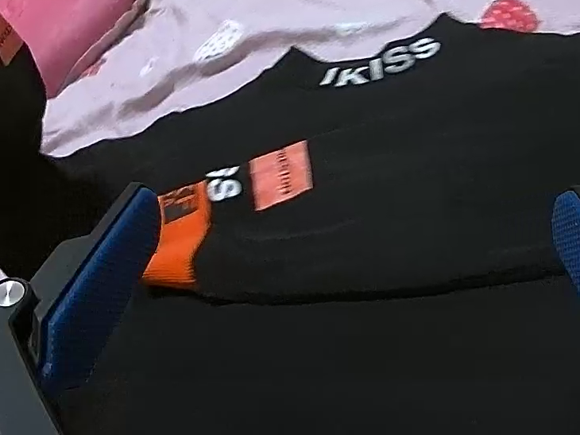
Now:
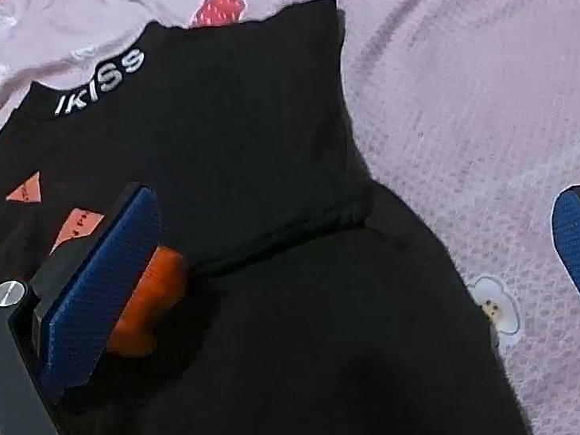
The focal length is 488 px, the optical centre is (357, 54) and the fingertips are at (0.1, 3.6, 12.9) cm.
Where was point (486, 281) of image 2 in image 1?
out of view
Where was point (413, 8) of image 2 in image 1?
out of view
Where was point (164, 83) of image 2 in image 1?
[471, 78]
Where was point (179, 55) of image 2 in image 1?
[486, 52]
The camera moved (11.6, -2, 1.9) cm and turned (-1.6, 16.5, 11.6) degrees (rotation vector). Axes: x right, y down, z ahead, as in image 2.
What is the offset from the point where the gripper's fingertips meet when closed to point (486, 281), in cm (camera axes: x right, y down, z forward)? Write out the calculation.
Same point in image 1: out of view, so can't triangulate
Depth by eye ~ 16.9 cm
Right of the camera ~ 5.0 cm
Down from the camera ~ 8.7 cm
From the fingertips = (right, down, depth) - fingertips = (5.0, 8.7, 16.9) - (0.1, 3.6, 12.9) = (4.9, 5.1, 4.0) cm
Is that point where the fingertips would close? no
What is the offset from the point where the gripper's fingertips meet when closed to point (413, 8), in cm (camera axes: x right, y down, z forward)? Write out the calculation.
Same point in image 1: out of view, so can't triangulate
Depth by eye ~ 30.7 cm
Right of the camera = (x - centre x) * depth / focal length = (413 - 357) * 30.7 / 488 = 3.5 cm
Down from the camera = (y - centre y) * depth / focal length = (8 - 54) * 30.7 / 488 = -2.9 cm
From the fingertips = (right, down, depth) - fingertips = (3.5, -2.9, 30.7) - (0.1, 3.6, 12.9) = (3.4, -6.5, 17.8) cm
Is that point where the fingertips would close? no
